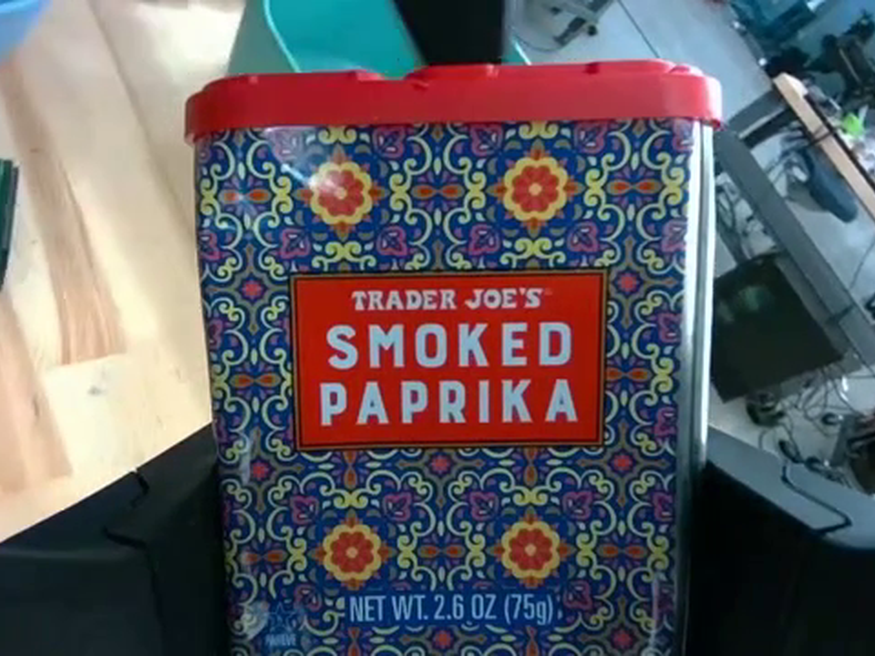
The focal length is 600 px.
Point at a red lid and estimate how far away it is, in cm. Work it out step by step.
Pixel: (648, 88)
Edge pixels: (187, 107), (719, 90)
Apparent size = √((719 − 187)² + (107 − 90)²) = 532 px
True size ≈ 6.4 cm
Distance = focal length × true size ÷ apparent size = 600 × 6.4 ÷ 532 = 7.2 cm
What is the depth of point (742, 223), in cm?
295.6
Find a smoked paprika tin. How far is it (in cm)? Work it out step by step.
Pixel: (454, 212)
Edge pixels: (210, 361), (707, 357)
Apparent size = √((707 − 210)² + (361 − 357)²) = 497 px
True size ≈ 6.2 cm
Distance = focal length × true size ÷ apparent size = 600 × 6.2 ÷ 497 = 7.5 cm
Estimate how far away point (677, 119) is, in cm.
6.8
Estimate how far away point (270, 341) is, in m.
0.072
